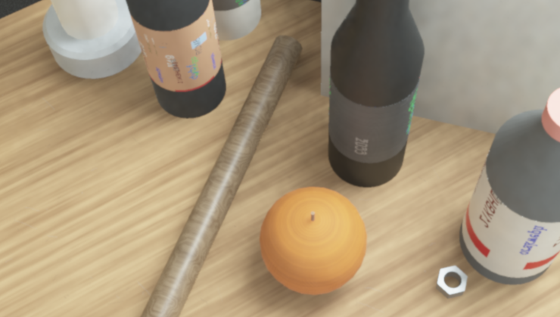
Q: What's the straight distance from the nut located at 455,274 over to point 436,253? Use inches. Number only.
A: 0.9
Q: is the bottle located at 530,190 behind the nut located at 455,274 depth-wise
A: no
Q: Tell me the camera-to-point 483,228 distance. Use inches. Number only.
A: 20.7
